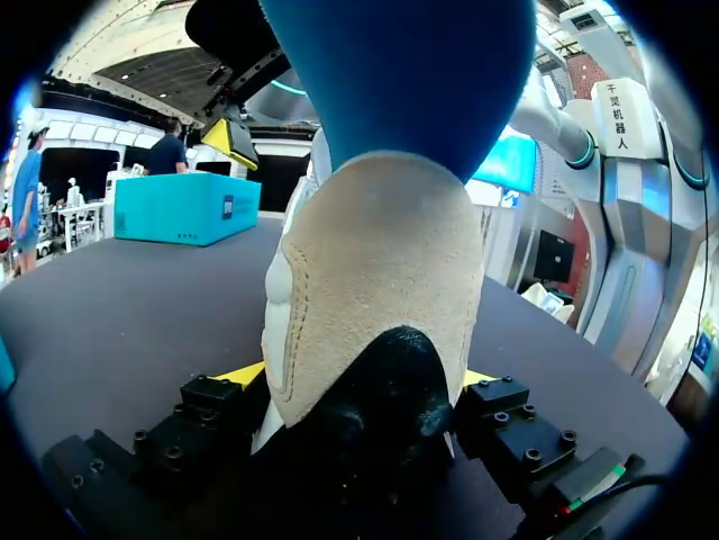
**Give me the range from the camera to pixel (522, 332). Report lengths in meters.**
It's 0.25 m away.

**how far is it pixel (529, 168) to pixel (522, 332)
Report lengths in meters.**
roughly 1.46 m

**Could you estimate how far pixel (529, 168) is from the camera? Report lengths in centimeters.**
Its depth is about 111 cm.

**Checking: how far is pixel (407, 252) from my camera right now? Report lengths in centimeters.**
Its depth is about 6 cm.

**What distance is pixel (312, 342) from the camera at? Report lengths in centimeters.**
Around 6 cm.

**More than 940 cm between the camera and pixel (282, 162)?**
No.

